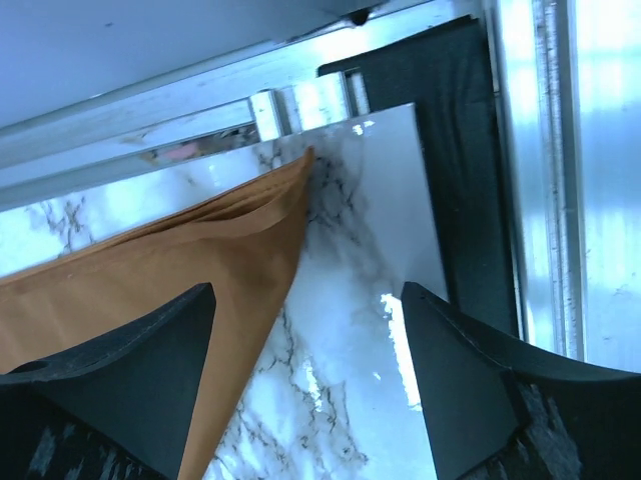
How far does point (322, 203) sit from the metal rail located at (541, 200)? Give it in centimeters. roughly 7.5 centimeters
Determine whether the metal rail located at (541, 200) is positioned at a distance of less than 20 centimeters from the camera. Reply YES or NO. YES
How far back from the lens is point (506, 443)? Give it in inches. roughly 2.7 inches
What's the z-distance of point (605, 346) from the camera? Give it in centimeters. roughly 13.8 centimeters
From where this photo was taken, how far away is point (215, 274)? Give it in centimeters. roughly 16.9 centimeters
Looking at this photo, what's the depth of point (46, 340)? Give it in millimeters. roughly 221 millimeters
